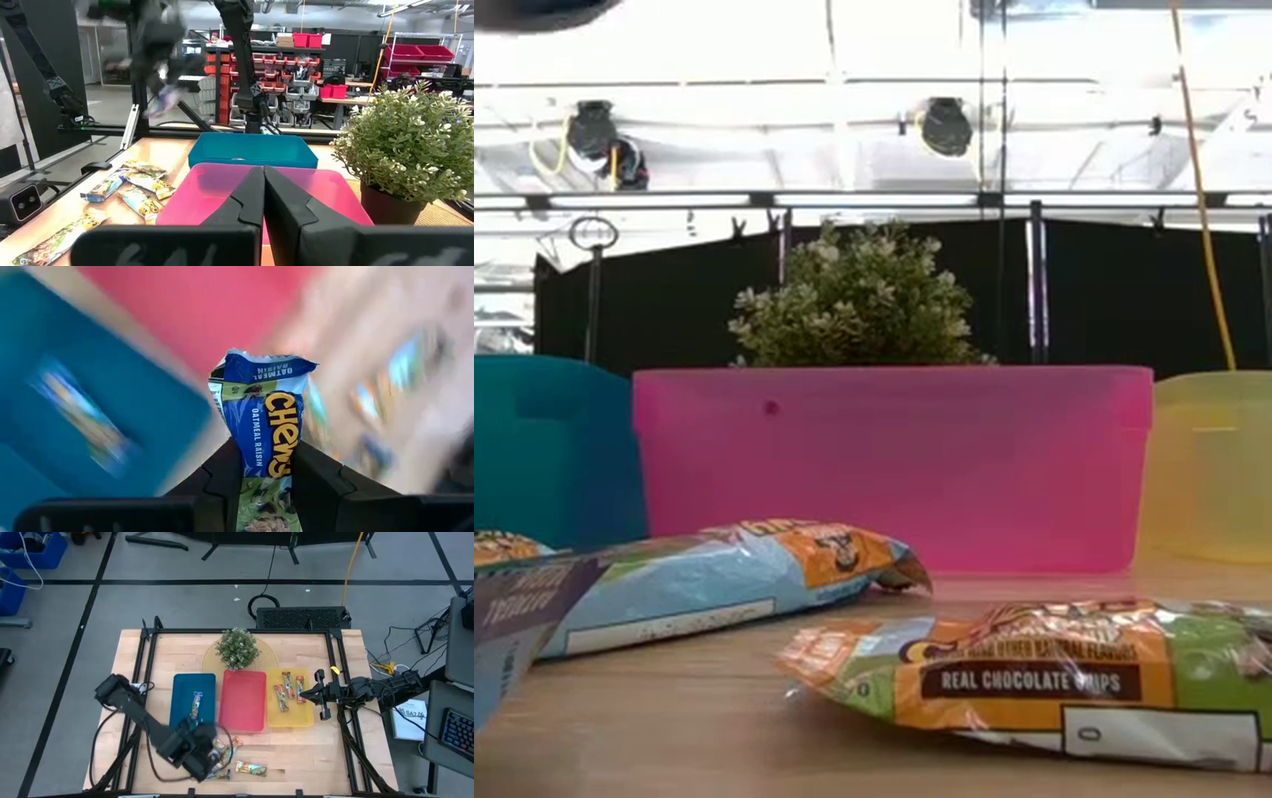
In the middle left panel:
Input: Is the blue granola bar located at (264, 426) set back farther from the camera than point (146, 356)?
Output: no
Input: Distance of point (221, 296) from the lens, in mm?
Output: 277
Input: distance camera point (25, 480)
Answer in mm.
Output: 245
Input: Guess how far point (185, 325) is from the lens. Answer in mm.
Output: 273
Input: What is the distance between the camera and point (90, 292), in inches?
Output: 11.1
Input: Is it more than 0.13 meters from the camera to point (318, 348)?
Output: yes
